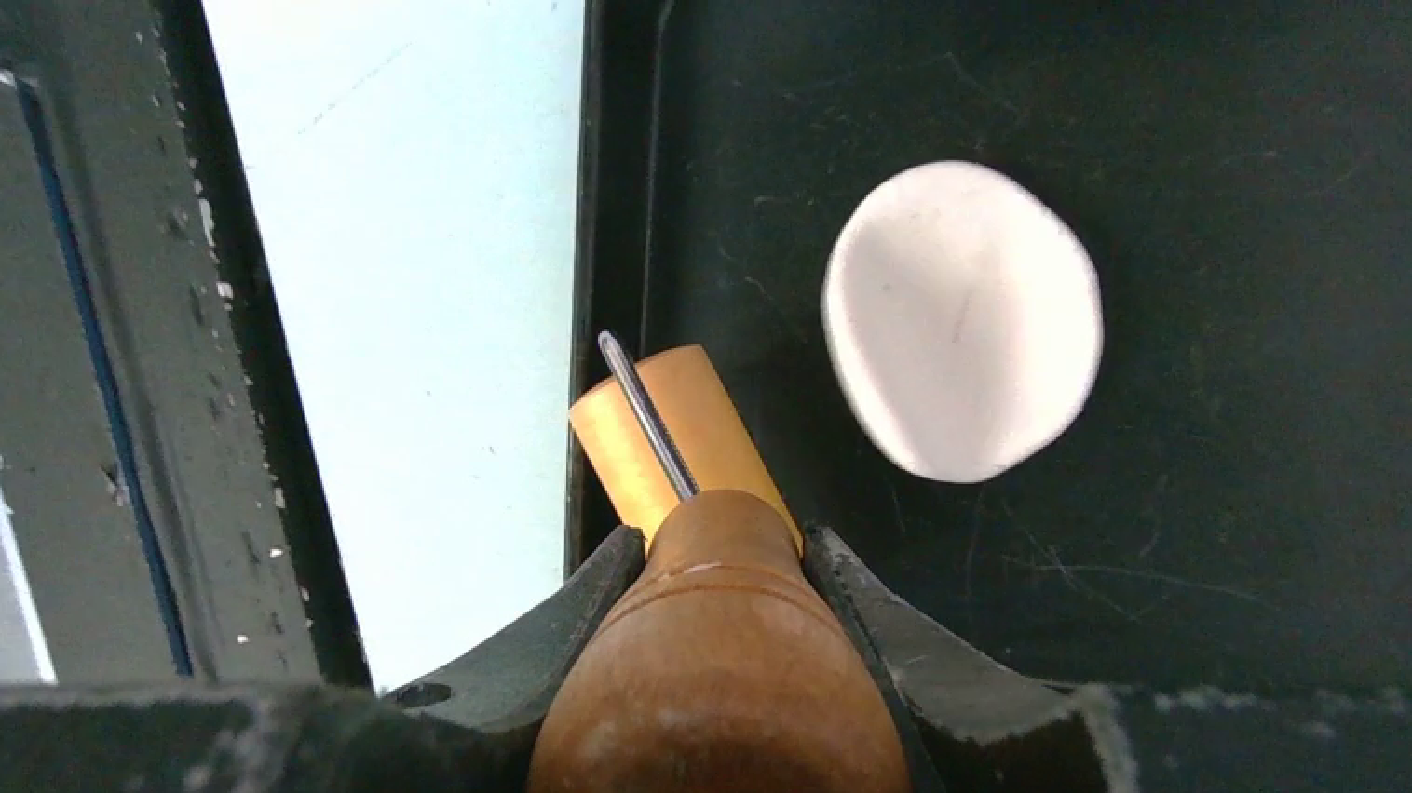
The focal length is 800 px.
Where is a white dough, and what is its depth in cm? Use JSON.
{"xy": [962, 296], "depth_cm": 22.4}
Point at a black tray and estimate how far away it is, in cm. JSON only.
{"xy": [1252, 535], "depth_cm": 23.2}
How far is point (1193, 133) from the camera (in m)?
0.221
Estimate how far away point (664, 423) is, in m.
0.194
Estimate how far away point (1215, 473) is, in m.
0.232
